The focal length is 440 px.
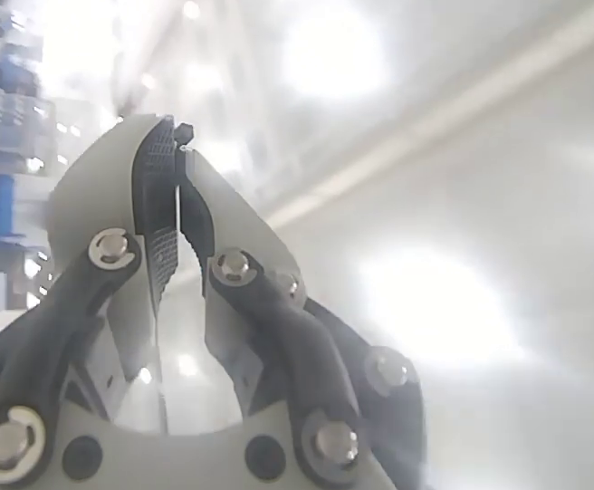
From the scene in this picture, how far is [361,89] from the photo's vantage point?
188.19 inches

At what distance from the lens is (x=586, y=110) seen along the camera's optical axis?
10.289ft

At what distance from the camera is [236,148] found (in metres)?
6.67

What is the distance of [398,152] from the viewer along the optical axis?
4.23m

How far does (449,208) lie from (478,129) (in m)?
0.68

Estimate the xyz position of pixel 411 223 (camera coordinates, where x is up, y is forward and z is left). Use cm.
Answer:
(21.5, 430.9, -101.3)

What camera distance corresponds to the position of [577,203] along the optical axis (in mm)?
3269

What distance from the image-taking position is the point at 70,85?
7329 millimetres

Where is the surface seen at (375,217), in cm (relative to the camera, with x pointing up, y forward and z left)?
(28.3, 463.0, -75.8)

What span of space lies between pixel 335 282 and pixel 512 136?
2313 millimetres

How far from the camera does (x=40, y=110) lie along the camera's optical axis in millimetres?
6130

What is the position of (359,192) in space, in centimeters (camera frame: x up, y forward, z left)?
(55.4, 478.9, -63.8)

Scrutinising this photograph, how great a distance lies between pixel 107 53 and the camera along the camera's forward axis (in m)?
7.76

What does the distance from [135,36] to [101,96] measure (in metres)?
1.43

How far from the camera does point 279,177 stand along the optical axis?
19.284 feet
